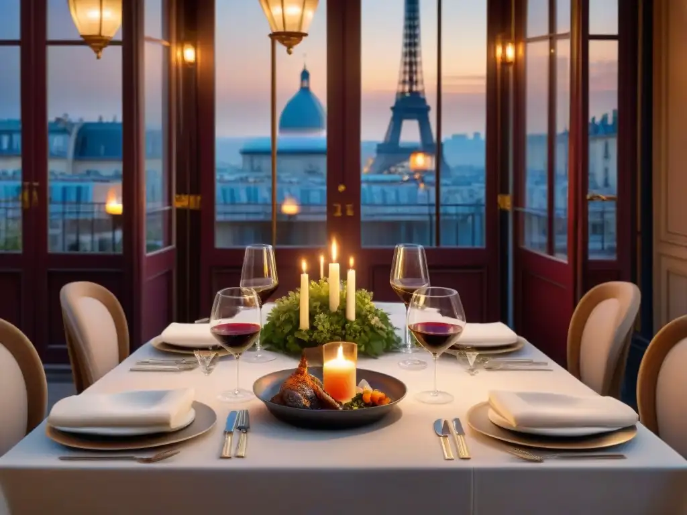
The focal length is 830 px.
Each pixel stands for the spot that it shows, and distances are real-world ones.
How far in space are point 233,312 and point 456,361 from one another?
646 mm

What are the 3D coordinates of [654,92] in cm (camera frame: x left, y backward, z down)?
(-147, -392, -78)

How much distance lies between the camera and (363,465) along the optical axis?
4.11ft

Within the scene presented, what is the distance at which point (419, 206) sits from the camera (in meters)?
4.53

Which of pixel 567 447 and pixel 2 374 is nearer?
pixel 567 447

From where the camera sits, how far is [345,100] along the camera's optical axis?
446cm

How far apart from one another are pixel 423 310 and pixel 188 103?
319 centimetres

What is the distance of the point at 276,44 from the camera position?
4.48 metres

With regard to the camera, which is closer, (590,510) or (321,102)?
(590,510)

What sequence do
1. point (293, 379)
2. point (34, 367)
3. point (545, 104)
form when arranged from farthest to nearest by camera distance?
point (545, 104) → point (34, 367) → point (293, 379)

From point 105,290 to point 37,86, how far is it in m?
2.20

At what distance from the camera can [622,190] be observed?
375cm

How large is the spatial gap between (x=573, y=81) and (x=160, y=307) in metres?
2.33

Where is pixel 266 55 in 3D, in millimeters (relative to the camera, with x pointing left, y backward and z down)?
(419, -4492, -1094)

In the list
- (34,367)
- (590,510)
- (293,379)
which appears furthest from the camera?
(34,367)

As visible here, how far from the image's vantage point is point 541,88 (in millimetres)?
4035

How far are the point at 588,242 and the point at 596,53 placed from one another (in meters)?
0.86

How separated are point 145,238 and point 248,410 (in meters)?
2.76

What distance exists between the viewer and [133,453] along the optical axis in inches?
50.9

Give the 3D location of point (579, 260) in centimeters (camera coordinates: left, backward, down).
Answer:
(-101, -354, 1)

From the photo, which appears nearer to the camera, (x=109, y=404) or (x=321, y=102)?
(x=109, y=404)

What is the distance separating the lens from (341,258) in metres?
4.45

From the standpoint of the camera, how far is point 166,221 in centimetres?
444
